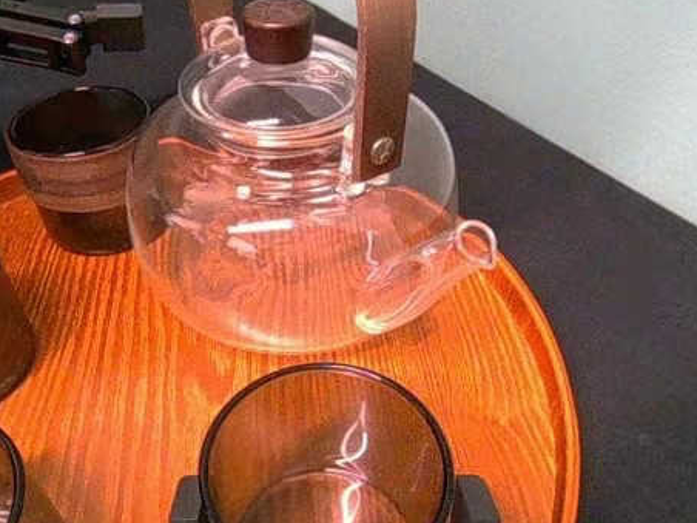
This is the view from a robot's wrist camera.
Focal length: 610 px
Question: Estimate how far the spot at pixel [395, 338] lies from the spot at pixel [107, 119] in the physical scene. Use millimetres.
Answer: 192 mm

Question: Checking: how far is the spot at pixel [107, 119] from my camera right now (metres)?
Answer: 0.321 m

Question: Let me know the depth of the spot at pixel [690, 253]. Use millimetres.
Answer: 318 mm

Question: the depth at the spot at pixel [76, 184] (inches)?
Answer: 10.8 in

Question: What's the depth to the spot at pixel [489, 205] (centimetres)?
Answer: 34.7 cm

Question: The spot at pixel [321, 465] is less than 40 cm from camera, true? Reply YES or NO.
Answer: YES

